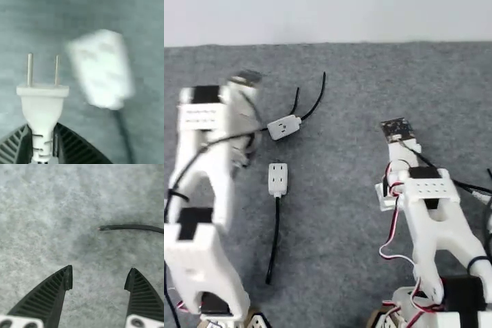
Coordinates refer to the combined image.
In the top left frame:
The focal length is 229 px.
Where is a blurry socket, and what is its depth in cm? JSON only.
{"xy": [100, 69], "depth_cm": 15.4}
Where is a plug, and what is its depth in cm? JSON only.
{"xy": [42, 101], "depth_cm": 11.4}
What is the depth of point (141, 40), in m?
0.167
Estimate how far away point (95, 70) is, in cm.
15.4
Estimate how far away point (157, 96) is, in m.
0.187
